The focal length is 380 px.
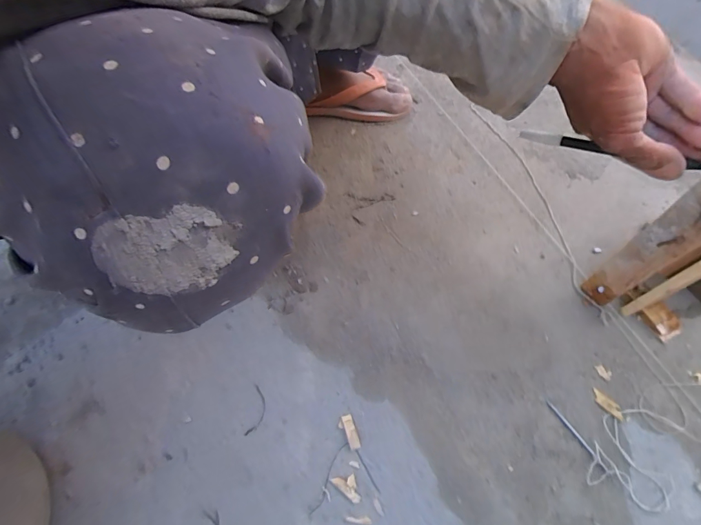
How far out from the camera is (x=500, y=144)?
580mm

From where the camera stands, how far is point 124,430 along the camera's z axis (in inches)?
14.65

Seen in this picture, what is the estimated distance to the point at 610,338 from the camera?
0.430m

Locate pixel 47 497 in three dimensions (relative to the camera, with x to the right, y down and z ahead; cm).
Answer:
(-27.0, 21.0, 33.9)

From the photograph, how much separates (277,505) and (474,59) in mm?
412

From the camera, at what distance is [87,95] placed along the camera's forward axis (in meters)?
0.108

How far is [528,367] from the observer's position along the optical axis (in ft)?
1.346

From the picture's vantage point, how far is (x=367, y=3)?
257mm

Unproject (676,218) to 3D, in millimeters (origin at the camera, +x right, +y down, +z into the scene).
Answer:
(279, -38, 325)

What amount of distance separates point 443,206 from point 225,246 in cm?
43.2

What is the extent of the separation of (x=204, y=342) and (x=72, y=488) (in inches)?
6.65

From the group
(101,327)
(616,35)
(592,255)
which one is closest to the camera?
(616,35)

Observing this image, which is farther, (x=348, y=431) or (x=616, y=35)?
(x=348, y=431)

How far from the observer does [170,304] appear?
134 mm

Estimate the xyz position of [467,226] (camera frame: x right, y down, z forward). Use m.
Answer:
(0.156, -0.048, 0.505)

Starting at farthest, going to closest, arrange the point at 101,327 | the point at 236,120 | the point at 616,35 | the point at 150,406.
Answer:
1. the point at 101,327
2. the point at 150,406
3. the point at 616,35
4. the point at 236,120

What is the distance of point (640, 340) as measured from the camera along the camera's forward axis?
0.430 metres

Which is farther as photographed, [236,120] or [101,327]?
[101,327]

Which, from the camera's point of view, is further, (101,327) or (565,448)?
(101,327)

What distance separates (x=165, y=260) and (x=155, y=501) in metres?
0.340

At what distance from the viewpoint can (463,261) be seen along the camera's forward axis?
475 millimetres

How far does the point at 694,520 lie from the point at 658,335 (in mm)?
178

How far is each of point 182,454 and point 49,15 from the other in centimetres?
36.7
